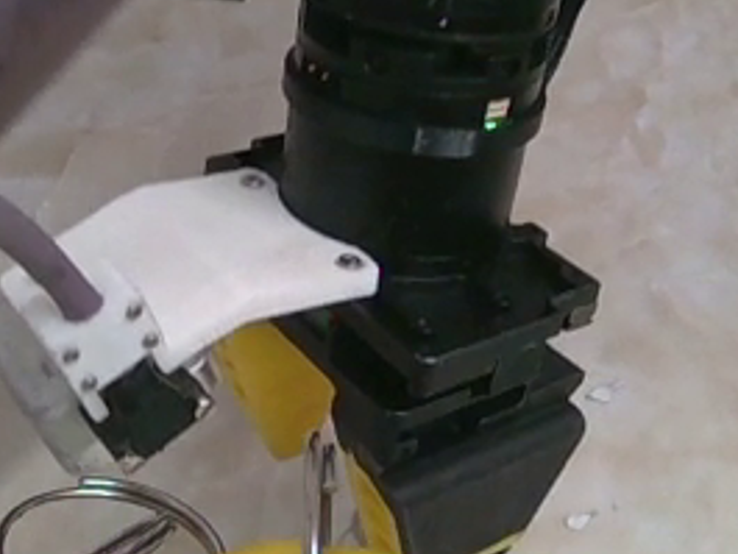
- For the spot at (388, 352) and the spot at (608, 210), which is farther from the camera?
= spot at (608, 210)
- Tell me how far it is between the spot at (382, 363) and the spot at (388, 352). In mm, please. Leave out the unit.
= 12
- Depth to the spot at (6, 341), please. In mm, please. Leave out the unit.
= 225
